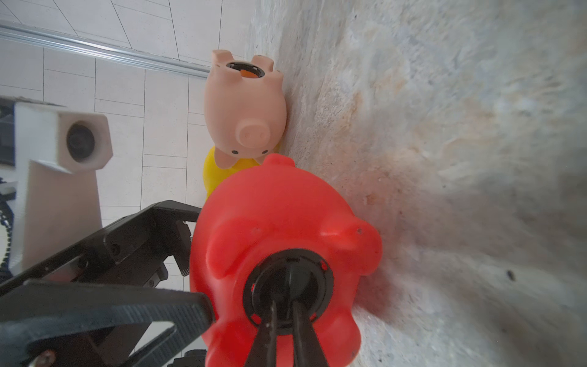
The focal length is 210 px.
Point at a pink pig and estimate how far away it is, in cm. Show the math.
Pixel: (245, 115)
Edges: (204, 111), (285, 103)
Apparent size = √((285 − 204)² + (111 − 103)²) = 81 px
Actual size ≈ 9.3 cm
Depth = focal length × actual size ÷ apparent size = 210 × 9.3 ÷ 81 = 24.1 cm
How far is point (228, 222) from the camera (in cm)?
8.3
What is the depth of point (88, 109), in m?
0.647
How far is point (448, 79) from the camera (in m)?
0.087
